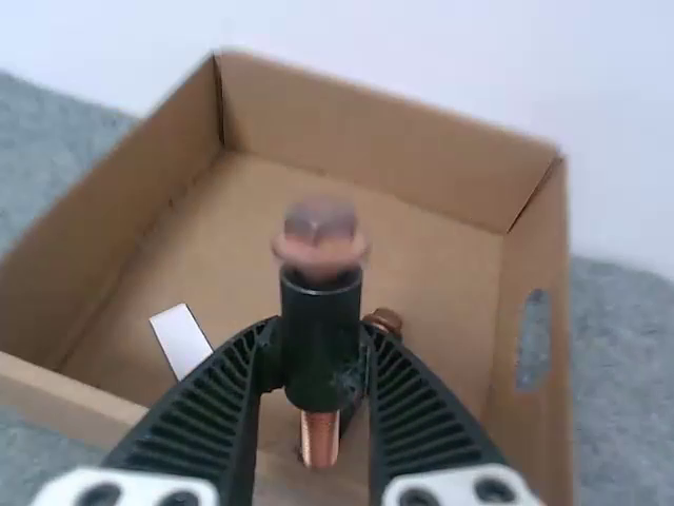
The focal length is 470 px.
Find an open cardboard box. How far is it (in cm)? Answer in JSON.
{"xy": [441, 211], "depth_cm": 29.2}
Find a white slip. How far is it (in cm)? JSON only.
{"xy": [182, 339], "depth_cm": 22.4}
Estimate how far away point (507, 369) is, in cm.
21.9
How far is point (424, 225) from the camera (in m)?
0.294
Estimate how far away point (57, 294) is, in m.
0.188
